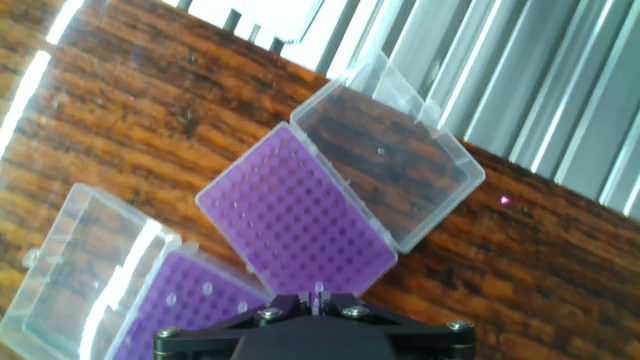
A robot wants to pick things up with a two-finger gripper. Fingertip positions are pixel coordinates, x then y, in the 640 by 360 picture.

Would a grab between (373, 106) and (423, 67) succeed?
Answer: Yes

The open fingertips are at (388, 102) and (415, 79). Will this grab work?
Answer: Yes

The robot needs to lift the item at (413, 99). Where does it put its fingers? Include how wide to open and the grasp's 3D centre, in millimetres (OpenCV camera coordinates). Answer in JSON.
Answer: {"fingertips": [[381, 98], [412, 72]], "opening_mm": 31, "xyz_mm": [57, -70, 349]}

